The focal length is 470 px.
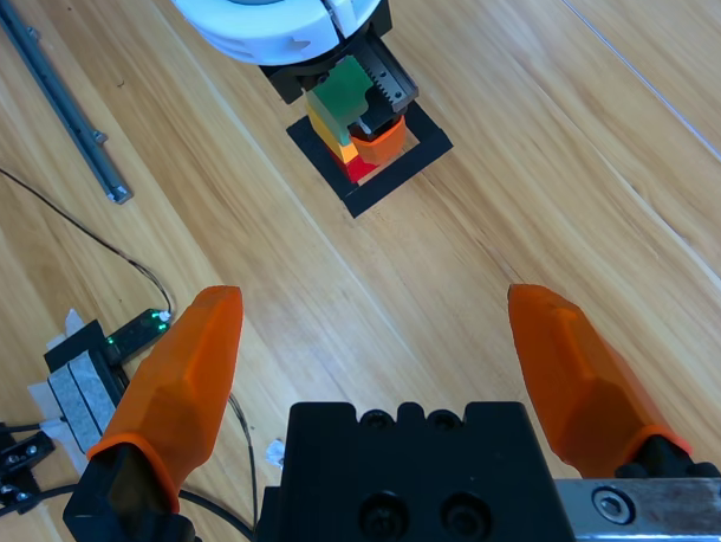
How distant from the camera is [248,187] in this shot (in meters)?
0.40

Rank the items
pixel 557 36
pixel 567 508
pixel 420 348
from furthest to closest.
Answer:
pixel 557 36 > pixel 420 348 > pixel 567 508

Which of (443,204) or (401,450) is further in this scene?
(443,204)

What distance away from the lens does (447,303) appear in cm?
36.5

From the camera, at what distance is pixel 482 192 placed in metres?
0.38

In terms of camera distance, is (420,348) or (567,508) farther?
(420,348)

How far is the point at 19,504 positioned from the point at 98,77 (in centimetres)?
37.4

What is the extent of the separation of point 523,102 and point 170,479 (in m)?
0.39

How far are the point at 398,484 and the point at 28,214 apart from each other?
47.0cm

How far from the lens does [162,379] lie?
0.313ft

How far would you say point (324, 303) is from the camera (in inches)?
14.75

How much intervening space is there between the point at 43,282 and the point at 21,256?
34mm

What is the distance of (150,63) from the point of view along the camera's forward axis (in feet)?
1.41

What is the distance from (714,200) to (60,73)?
1.902ft

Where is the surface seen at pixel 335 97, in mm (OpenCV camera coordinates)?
(-15, -101, 272)

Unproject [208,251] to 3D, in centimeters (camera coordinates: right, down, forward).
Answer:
(-12.9, -1.6, 39.2)

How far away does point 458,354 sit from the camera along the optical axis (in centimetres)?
35.7

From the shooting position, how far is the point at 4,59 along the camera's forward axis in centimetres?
44.5

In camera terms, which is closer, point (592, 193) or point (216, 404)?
point (216, 404)

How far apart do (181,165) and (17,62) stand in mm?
207

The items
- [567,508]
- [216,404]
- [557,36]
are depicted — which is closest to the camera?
[567,508]

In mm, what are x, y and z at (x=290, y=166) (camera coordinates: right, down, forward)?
(-60, -89, 397)

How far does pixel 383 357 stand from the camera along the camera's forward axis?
1.190ft
